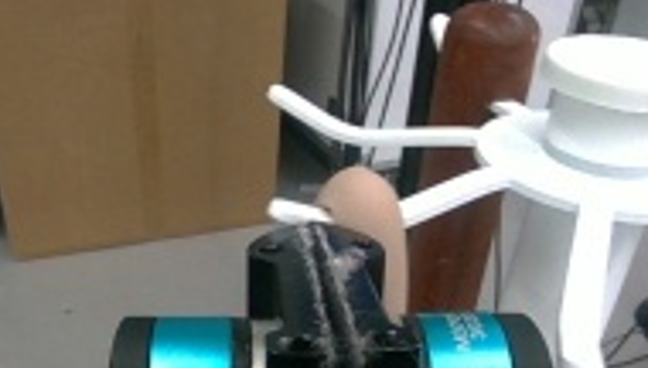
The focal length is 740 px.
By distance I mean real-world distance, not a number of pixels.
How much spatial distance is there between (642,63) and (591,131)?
0.044 ft

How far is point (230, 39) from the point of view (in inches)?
71.71

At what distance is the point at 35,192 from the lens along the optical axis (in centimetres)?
179.8

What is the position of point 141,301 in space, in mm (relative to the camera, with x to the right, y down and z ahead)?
(-438, 282, 1731)

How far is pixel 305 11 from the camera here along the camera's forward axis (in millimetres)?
2276

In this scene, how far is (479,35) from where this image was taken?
154 millimetres

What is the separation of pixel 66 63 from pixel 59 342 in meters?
0.642

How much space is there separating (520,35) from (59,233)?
1.863 metres

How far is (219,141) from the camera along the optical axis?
1.940 m

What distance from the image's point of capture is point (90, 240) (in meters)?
1.907

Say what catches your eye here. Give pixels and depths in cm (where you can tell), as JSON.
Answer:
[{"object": "white rack", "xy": [615, 131], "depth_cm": 11.8}, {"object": "darker spoon handle", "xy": [472, 110]}]

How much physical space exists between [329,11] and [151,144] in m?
0.662

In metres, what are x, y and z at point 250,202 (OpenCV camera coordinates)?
(-0.207, 0.054, 2.068)

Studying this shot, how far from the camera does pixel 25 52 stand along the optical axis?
1.641 m

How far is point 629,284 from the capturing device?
2014mm
